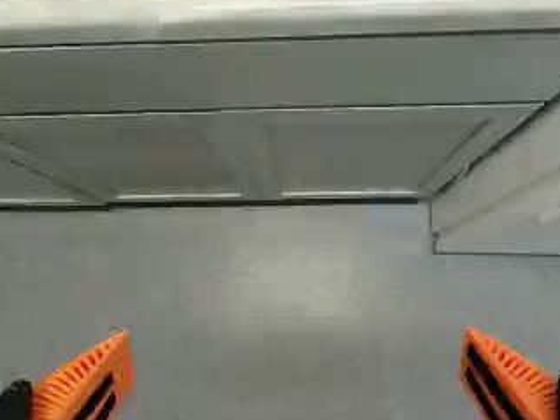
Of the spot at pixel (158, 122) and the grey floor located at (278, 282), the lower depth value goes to the spot at pixel (158, 122).
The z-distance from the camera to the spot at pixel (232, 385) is 1.156 m.
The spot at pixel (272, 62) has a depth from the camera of 0.484 m.
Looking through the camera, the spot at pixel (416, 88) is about 0.544 m away.
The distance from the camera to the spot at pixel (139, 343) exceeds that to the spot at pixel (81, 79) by 0.666 m.
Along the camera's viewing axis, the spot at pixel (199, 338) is 1.186 m out.
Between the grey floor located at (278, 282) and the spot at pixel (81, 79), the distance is 0.807 m.
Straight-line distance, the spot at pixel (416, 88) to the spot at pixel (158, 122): 0.373 m.
